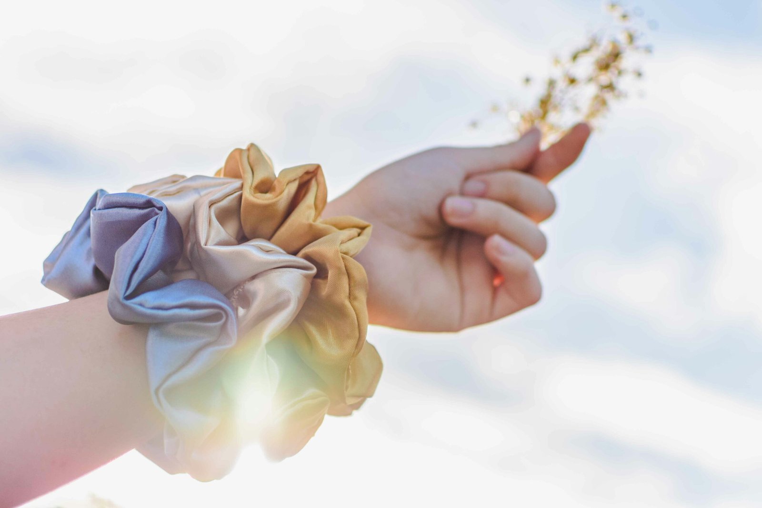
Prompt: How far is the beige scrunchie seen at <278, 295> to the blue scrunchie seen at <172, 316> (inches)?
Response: About 1.6 inches

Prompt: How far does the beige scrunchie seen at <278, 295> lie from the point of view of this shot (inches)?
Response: About 12.0 inches

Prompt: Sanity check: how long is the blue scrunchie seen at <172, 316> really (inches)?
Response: About 4.6 inches

